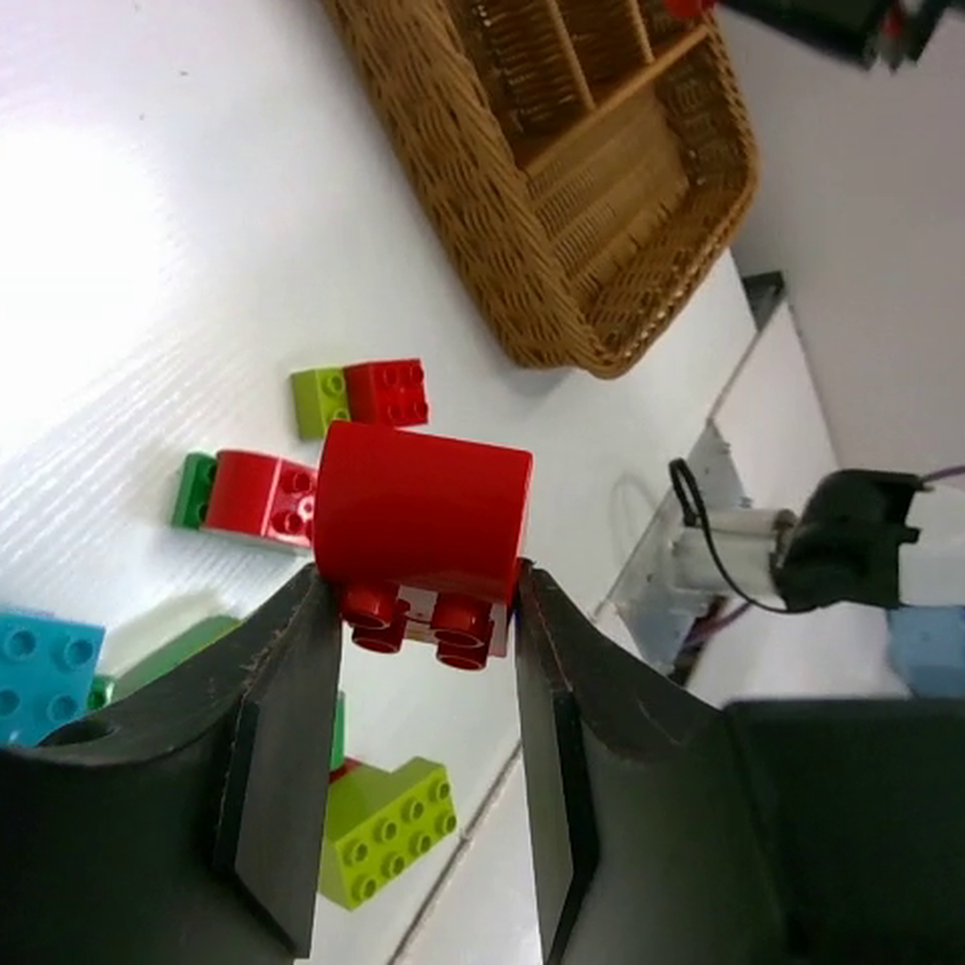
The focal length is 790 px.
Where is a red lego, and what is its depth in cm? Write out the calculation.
Position in the image: (387, 391)
Edge pixels: (348, 397), (422, 391)
Size in the image = sqrt((422 - 348)^2 + (397 - 391)^2) = 74 px
Real size: about 3.4 cm
Distance = focal length * real size / size in the image = 790 * 3.4 / 74 = 36.3 cm
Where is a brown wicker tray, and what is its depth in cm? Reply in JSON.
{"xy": [638, 171], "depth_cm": 56.9}
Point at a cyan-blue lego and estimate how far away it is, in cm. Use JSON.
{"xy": [25, 674], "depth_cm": 21.9}
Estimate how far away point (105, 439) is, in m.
0.301
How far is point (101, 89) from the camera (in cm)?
30.1
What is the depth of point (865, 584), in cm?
48.4
